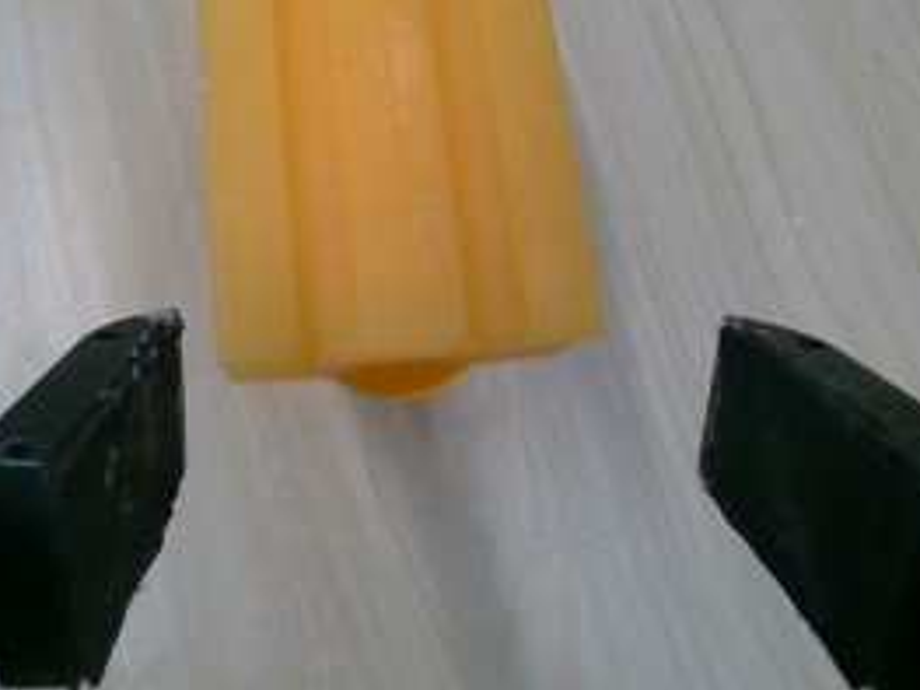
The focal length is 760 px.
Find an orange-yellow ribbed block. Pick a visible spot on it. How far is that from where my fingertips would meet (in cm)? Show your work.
Where the fingertips would meet: pixel (429, 345), depth ≈ 11.2 cm
Orange-yellow ribbed block: pixel (404, 271), depth ≈ 13.7 cm
Ahead = object depth − fingertip depth = 13.7 − 11.2 = 2.5 cm
Right of the fingertips ≈ -0.3 cm
Down from the fingertips ≈ -1.2 cm
Total distance = √(ahead² + right² + down²) = √(2.5² + (-0.3)² + (-1.2)²) = 2.8 cm
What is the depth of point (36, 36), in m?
0.231
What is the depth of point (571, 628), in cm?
21.4
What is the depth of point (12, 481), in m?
0.064
